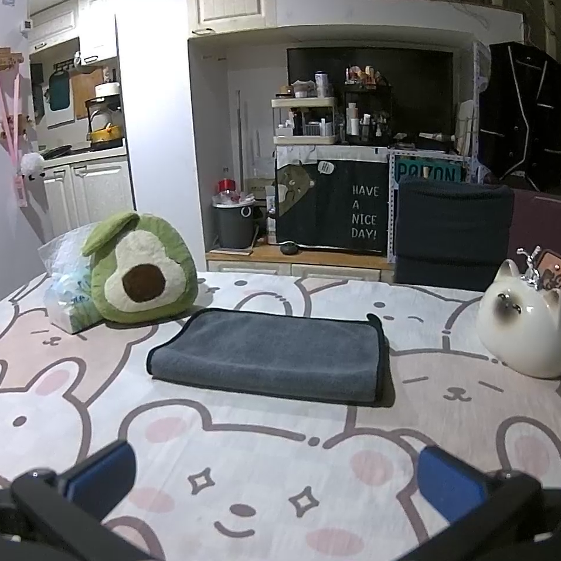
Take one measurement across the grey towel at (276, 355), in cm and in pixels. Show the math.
Real span ≈ 30.7 cm
Edges: (151, 350), (386, 360)
Span in pixels = sqrt((386 - 151)^2 + (360 - 350)^2) = 235 px
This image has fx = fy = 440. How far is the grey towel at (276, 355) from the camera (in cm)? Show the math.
Depth = focal length * real span / span in pixels = 440 * 30.7 / 235 = 57.5 cm
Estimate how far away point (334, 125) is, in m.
2.090
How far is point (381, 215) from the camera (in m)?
2.201
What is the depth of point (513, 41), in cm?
144.9
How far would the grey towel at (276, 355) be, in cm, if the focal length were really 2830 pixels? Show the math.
Depth = focal length * real span / span in pixels = 2830 * 30.7 / 235 = 369.7 cm
